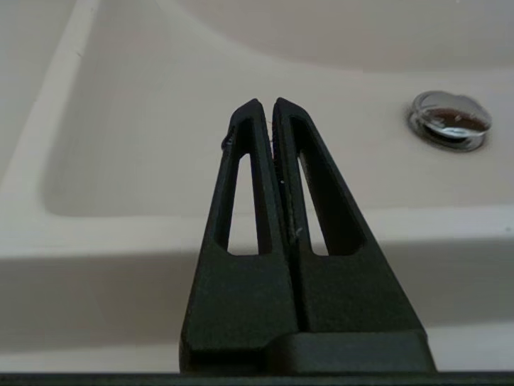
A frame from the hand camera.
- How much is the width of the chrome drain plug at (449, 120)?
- 6.6 cm
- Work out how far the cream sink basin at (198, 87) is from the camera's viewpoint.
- 37.9 cm
